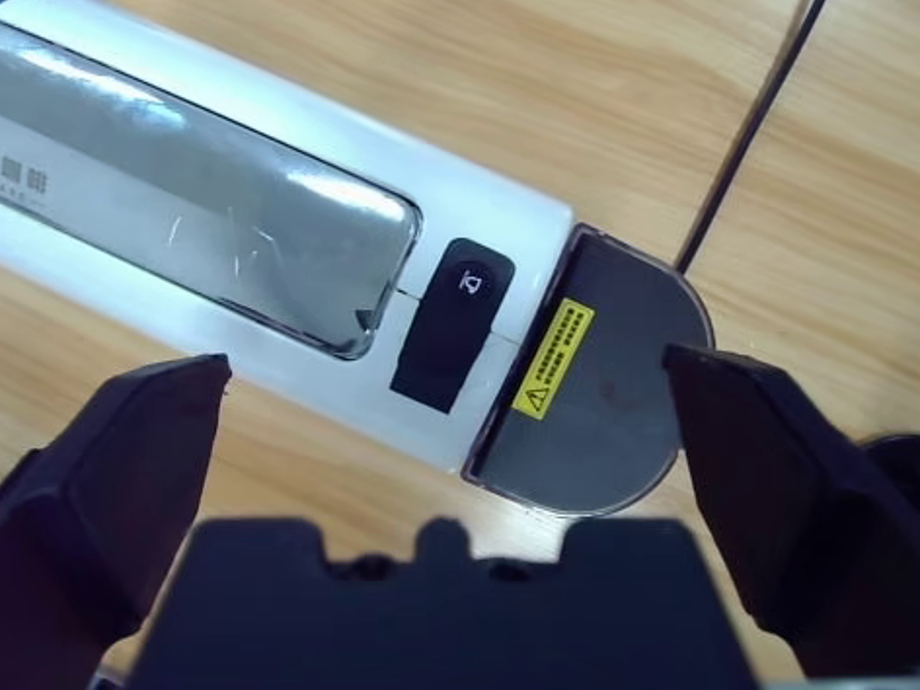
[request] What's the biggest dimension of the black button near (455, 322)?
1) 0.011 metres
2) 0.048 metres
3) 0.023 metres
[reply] 2)
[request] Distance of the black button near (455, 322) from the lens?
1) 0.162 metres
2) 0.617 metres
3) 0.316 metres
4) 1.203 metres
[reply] 1)
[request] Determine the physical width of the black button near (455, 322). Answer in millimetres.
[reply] 21 millimetres
